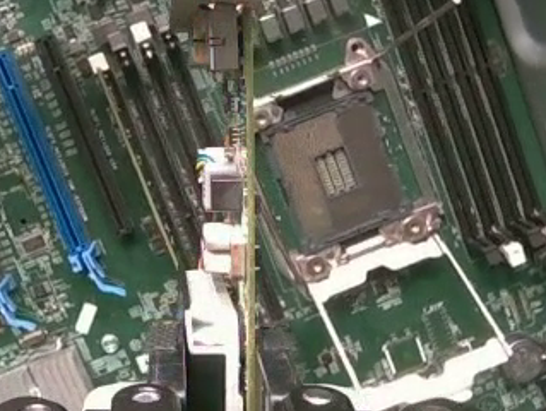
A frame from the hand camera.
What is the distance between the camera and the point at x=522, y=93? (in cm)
~31.5 cm
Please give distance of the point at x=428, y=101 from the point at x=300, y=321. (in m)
~0.112 m
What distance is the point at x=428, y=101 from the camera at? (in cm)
~30.2 cm
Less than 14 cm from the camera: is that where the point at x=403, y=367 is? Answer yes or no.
no
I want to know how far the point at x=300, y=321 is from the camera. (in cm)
~31.4 cm
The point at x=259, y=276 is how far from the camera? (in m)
~0.305 m
